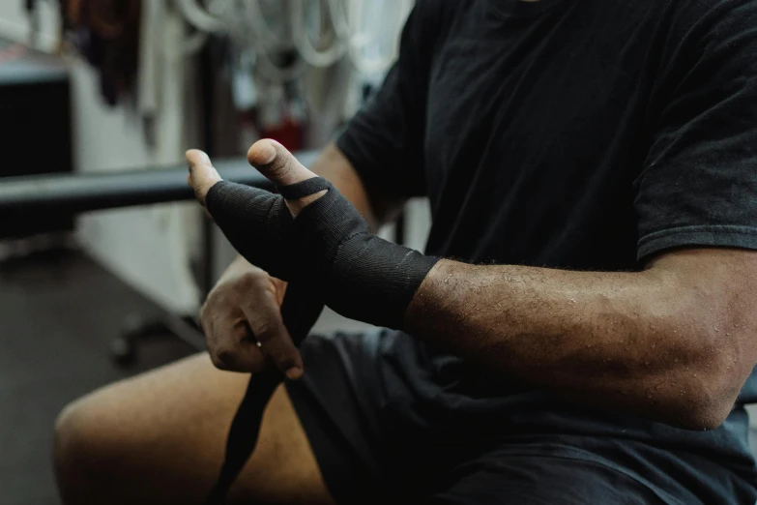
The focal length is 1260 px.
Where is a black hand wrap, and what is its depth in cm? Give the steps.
Position in the image: (322, 249)
Edge pixels: (208, 193), (413, 293)
Apparent span = √((413 − 208)² + (293 − 193)²) = 228 px
Physical span ≈ 17.0 cm
Distance from the camera = focal length × physical span / apparent span = 1260 × 17.0 / 228 = 93.9 cm
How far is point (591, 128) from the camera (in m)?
1.05
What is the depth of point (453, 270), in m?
0.95
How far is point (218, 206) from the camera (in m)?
0.97
